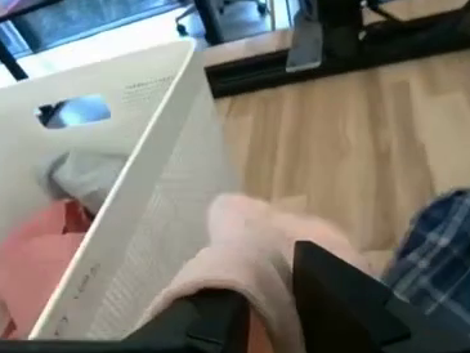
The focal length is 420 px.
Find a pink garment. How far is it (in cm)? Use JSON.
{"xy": [36, 250], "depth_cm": 33.9}
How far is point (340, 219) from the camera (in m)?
0.413
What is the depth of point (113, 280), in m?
0.188
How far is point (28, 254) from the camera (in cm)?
34.2
